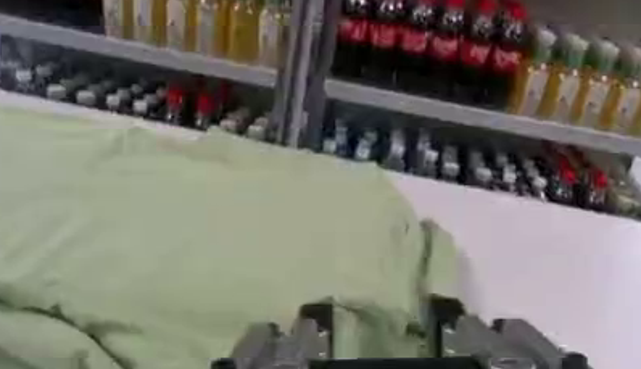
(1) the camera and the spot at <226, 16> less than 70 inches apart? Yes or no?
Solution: yes
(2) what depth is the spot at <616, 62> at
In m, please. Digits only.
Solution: 1.168
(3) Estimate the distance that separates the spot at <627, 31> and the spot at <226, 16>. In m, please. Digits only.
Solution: 1.085
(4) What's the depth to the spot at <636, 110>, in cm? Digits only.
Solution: 116.8
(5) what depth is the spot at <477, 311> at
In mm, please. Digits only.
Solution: 344
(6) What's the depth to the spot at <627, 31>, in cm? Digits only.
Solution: 142.5
